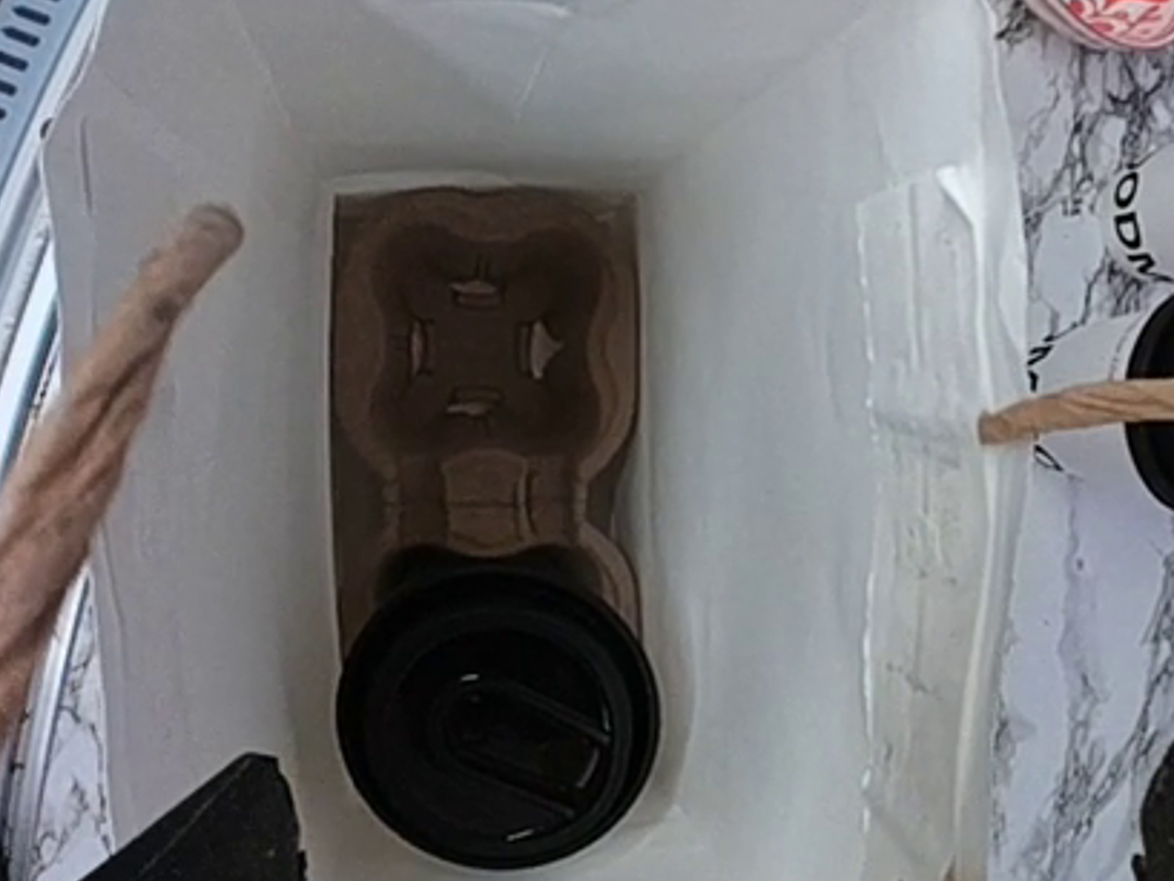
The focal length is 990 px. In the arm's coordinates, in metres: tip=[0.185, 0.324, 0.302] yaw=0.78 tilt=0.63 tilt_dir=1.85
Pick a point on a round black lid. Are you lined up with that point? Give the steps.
Round black lid: at (498, 704)
Where the gripper would land if it went straight down: (505, 571)
Error right in the picture ~ -0.004 m
Error up in the picture ~ -0.037 m
Picture right, in the arm's axes = (cos(yaw), sin(yaw)) = (cos(0.78), sin(0.78)) = (0.711, 0.703)
Picture up, in the arm's axes = (-sin(yaw), cos(yaw)) = (-0.703, 0.711)
Move = error right * picture right + error up * picture up = -0.004 * (0.711, 0.703) + (-0.037) * (-0.703, 0.711) = (0.023, -0.029) m
Target = tip + move = (0.185, 0.324) + (0.023, -0.029) = (0.208, 0.295) m
Length of the move = sqrt(0.023**2 + (-0.029)**2) = 0.037 m
Lined up (within 0.02 m)? 0.037 >= 0.02, so no
